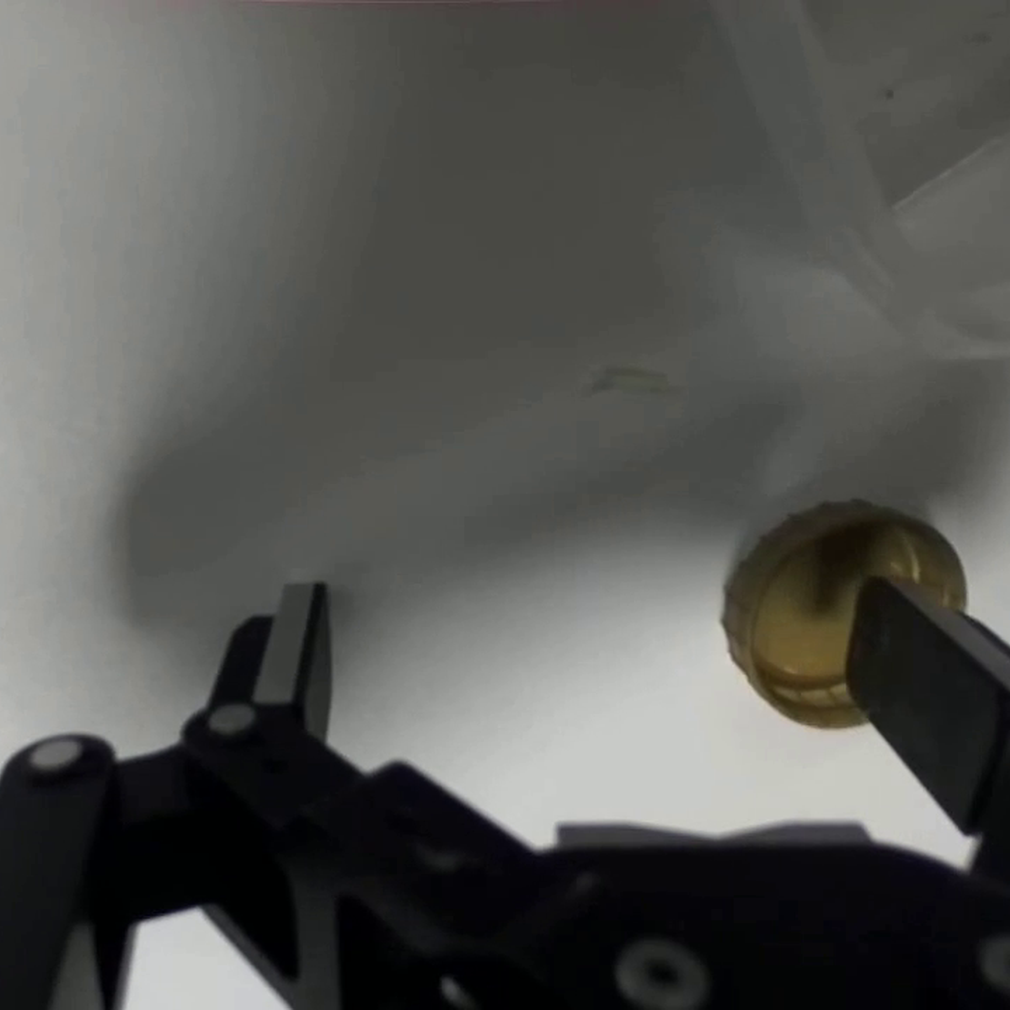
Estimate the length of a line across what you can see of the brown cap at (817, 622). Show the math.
Actual size ~ 4.0 cm
Edge pixels: (757, 692), (911, 515)
Size in the image = sqrt((911 - 757)**2 + (692 - 515)**2) = 235 px
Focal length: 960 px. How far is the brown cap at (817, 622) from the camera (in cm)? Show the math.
Distance = focal length * actual size / size in the image = 960 * 4.0 / 235 = 16.3 cm
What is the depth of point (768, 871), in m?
0.085
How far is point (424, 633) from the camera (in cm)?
15.9
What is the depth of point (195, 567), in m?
0.149
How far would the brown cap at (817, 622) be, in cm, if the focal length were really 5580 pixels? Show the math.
Distance = focal length * actual size / size in the image = 5580 * 4.0 / 235 = 95.0 cm
